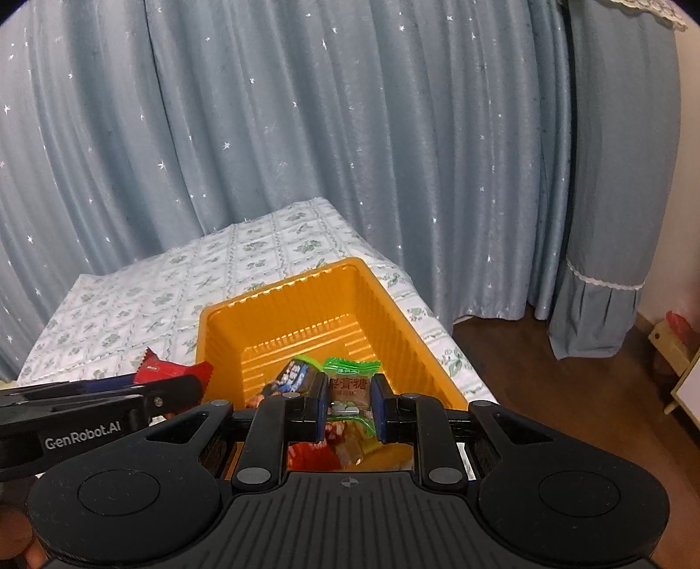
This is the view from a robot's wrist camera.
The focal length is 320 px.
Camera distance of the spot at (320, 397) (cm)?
10.8 cm
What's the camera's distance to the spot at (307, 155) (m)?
0.773 m
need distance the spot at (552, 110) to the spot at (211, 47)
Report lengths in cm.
106.6 cm
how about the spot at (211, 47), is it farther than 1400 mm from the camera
nope
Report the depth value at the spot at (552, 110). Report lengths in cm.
81.3 cm
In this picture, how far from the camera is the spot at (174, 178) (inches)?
27.7 in
